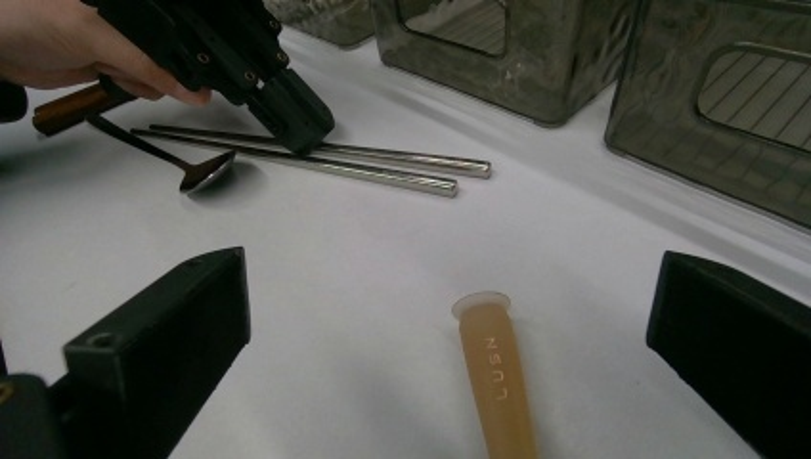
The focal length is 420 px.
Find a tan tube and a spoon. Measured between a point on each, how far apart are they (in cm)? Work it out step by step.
Tan tube: pixel (481, 310), depth ≈ 14.6 cm
Spoon: pixel (203, 173), depth ≈ 23.0 cm
Gap across the image ≈ 15.1 cm
Depth gap = 23.0 - 14.6 = 8.4 cm
Distance = √(gap across the image² + depth gap²) = √(15.1² + 8.4²) = 17.3 cm
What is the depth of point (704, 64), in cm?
15.3
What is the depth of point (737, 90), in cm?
21.9
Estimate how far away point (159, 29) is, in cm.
19.3
